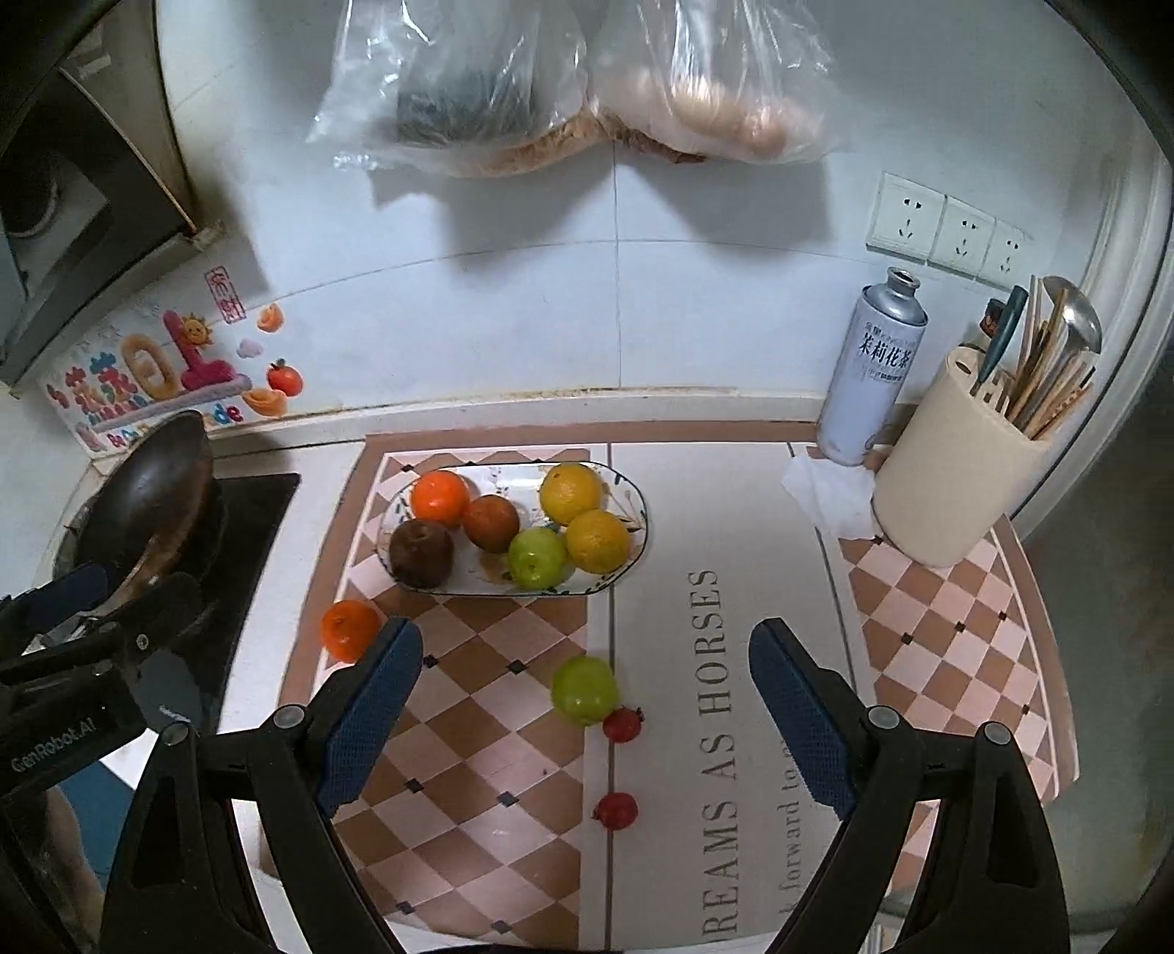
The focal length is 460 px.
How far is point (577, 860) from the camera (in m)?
0.274
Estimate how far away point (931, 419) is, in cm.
34.2
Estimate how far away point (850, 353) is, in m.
0.415
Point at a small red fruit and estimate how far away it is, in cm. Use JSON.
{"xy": [617, 809], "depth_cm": 28.1}
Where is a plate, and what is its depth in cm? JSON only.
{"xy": [478, 574], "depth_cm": 43.2}
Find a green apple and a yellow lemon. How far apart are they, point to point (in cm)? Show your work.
Green apple: at (536, 551), depth ≈ 38.5 cm
Yellow lemon: at (596, 538), depth ≈ 39.0 cm
Difference in the image plane ≈ 5.3 cm
Depth difference = 39.0 − 38.5 = 0.5 cm
Total distance = √(difference in the image plane² + depth difference²) = √(5.3² + 0.5²) = 5.3 cm
